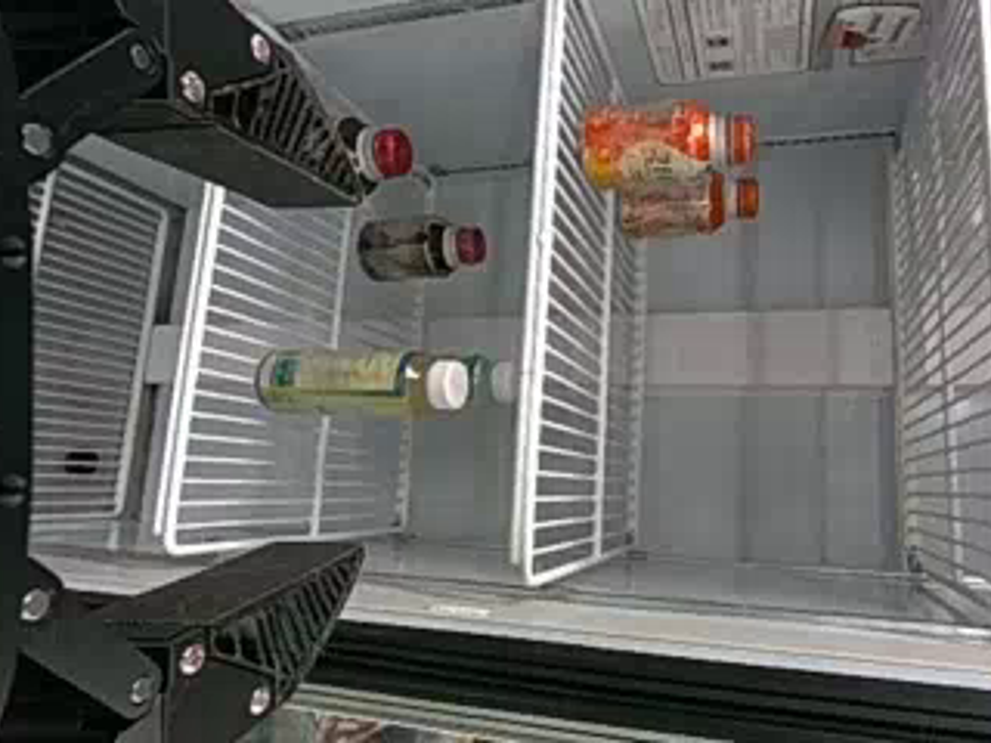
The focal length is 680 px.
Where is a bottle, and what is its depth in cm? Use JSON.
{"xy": [661, 143], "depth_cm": 50.5}
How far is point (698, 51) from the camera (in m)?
0.608
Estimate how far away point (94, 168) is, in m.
0.875
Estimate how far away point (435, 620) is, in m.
0.358
